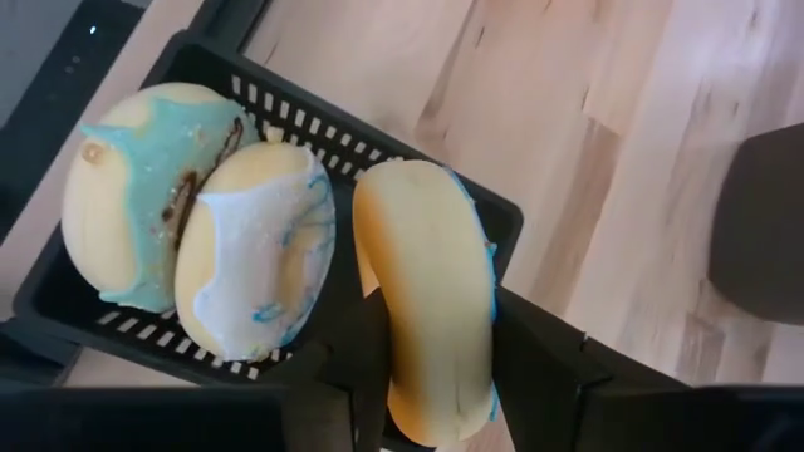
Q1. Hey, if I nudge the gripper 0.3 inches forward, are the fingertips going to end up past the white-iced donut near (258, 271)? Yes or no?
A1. No

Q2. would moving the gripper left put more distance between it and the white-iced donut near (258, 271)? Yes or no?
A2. No

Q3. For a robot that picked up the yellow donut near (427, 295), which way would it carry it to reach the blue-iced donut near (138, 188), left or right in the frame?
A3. Left

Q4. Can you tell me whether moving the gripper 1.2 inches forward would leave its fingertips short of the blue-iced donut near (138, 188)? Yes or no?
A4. No

